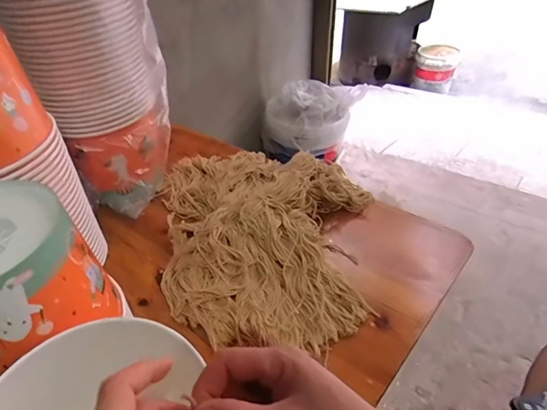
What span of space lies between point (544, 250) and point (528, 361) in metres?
0.485

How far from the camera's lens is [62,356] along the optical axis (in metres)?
0.285

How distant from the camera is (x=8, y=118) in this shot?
35.1 centimetres

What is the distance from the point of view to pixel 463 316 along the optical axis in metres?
1.232

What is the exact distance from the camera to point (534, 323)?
4.033ft

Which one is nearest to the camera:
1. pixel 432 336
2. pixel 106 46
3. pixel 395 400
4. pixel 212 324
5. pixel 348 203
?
pixel 212 324

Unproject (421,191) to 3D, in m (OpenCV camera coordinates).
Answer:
(0.567, -0.051, 1.657)

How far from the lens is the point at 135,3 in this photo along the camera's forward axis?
0.507m

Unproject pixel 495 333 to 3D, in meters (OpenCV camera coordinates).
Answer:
(0.617, 0.364, 1.212)

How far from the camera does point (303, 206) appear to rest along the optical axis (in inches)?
22.37

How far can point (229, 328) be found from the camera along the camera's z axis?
1.418ft

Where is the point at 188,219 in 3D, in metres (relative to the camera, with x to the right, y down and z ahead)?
(-0.128, 0.022, 0.589)

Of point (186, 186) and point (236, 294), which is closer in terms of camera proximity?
point (236, 294)

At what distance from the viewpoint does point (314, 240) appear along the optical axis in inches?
19.50

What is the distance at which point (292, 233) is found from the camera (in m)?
0.490

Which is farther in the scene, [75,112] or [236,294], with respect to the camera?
[75,112]

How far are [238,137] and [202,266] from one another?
1.150 meters

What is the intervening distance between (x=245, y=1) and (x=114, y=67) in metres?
1.005

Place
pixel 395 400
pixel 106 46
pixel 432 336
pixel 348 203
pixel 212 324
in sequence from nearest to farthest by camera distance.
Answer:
pixel 212 324
pixel 106 46
pixel 348 203
pixel 395 400
pixel 432 336

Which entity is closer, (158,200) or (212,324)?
(212,324)

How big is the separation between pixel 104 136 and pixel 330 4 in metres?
1.337

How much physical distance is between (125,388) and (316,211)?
1.321 feet

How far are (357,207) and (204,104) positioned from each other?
39.03 inches
